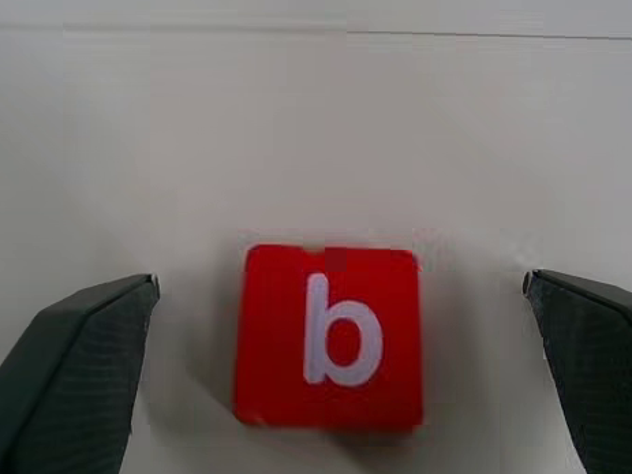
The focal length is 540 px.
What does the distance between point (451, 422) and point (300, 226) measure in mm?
49

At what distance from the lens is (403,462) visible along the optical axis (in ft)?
0.318

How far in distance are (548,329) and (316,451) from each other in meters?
0.046

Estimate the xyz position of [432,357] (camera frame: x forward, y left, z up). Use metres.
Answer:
(0.104, -0.023, -0.023)

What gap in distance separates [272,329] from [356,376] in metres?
0.017

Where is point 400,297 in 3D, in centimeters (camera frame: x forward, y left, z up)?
(9.7, -1.5, -1.1)

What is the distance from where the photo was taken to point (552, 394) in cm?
10.1

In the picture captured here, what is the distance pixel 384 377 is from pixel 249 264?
0.103 feet

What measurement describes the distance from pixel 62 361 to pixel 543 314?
74 mm

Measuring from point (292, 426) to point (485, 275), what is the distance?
0.165ft

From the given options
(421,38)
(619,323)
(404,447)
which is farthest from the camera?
(421,38)

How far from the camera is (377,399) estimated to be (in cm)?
9.0

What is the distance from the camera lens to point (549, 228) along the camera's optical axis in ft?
0.375

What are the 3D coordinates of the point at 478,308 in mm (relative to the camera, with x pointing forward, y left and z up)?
(108, -33, -14)

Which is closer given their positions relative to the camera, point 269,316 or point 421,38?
point 269,316

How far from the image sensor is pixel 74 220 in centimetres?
11.3

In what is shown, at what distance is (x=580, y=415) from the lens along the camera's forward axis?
0.267 feet

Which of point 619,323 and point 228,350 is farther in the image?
point 228,350

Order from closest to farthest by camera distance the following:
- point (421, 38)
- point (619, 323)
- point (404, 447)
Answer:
point (619, 323)
point (404, 447)
point (421, 38)

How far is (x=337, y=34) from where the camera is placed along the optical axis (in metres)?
0.139

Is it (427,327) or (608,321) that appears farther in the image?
(427,327)

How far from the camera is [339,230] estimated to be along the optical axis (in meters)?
0.113

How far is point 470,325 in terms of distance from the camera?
10.7cm
